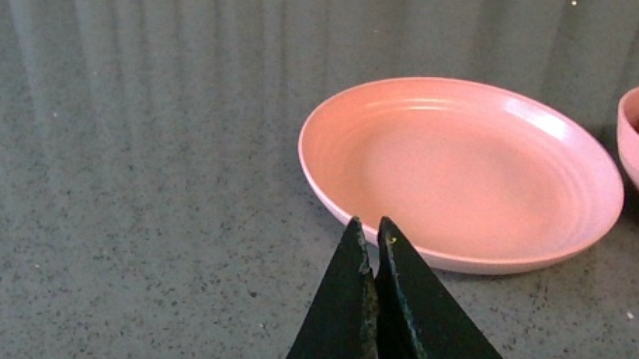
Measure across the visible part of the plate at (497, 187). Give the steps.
Physical span ≈ 18.7 cm
Opposite edges: (305, 123), (611, 225)
Span in pixels = √((611 - 305)² + (225 - 123)²) = 323 px
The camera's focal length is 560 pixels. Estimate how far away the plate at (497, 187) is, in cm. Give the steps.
Depth = focal length · physical span / span in pixels = 560 · 18.7 / 323 = 32.4 cm
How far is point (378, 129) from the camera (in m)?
0.408
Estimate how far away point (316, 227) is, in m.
0.324
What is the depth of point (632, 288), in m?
0.290
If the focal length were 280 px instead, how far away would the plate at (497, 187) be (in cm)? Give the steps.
Depth = focal length · physical span / span in pixels = 280 · 18.7 / 323 = 16.2 cm
